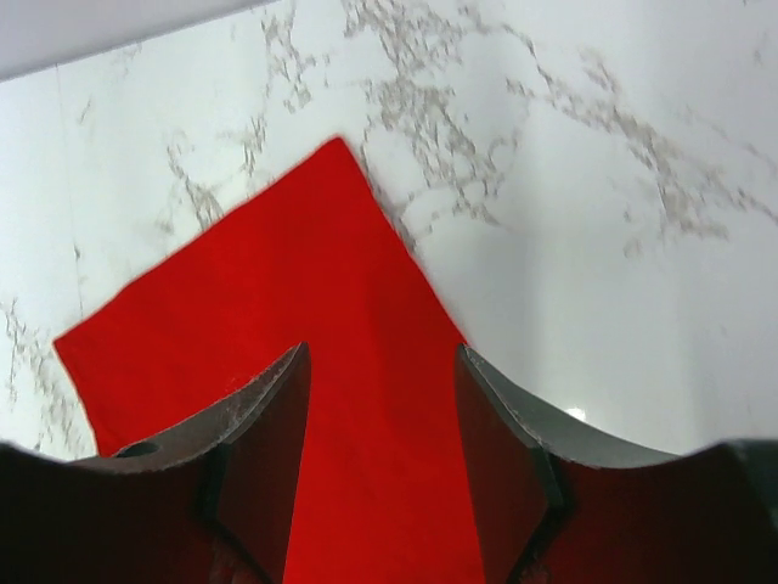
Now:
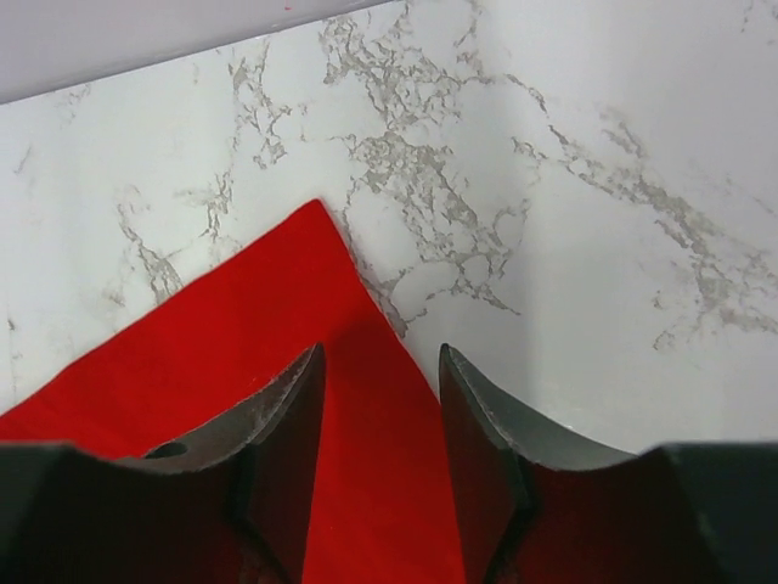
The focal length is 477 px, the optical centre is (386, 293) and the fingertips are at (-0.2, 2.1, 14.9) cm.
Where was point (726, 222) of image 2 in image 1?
[686, 145]
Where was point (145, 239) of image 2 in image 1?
[190, 175]
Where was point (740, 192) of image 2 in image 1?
[698, 119]
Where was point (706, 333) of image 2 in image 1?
[668, 241]
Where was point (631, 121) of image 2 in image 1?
[607, 60]
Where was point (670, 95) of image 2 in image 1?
[640, 38]
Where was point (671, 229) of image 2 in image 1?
[640, 153]
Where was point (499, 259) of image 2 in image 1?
[493, 184]
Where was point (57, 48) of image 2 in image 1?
[114, 11]
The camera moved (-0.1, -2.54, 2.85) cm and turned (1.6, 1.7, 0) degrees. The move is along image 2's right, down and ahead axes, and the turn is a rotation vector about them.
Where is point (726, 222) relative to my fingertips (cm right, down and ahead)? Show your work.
In image 1: (686, 145)
Lens distortion: small
Corrected for the turn = (686, 145) rotated by (-1.6, -1.7, 0) degrees = (664, 162)
Disparity in x = 664 - 726 = -62 px
Pixels from centre = 664 - 386 = 278 px
Depth = (focal length · move right - pixels from centre · move ahead) / disparity = (477 · (-0.1) - 278 · 2.85) / (-62) = (-47.7 - 792.3) / (-62) = -840 / (-62) = 13.5 cm
Right of the camera ≈ 9.8 cm
Down from the camera ≈ -2.0 cm
Offset = (right, down, depth) - fingertips = (9.8, -2.0, 13.5) - (-0.2, 2.1, 14.9) = (10.0, -4.1, -1.4) cm
Between the fingers? no
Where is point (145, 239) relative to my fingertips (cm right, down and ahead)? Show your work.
In image 1: (190, 175)
Lens distortion: small
Corrected for the turn = (190, 175) rotated by (-1.6, -1.7, 0) degrees = (175, 188)
Disparity in y = 188 - 239 = -51 px
Pixels from centre = 188 - 293 = -105 px
Depth = (focal length · move down - pixels from centre · move ahead) / disparity = (477 · (-2.54) - (-105) · 2.85) / (-51) = (-1211.58 - (-299.25)) / (-51) = -912.33 / (-51) = 17.9 cm
Right of the camera ≈ -9.2 cm
Down from the camera ≈ -2.1 cm
Offset = (right, down, depth) - fingertips = (-9.2, -2.1, 17.9) - (-0.2, 2.1, 14.9) = (-9.0, -4.2, 3.0) cm
Between the fingers? no
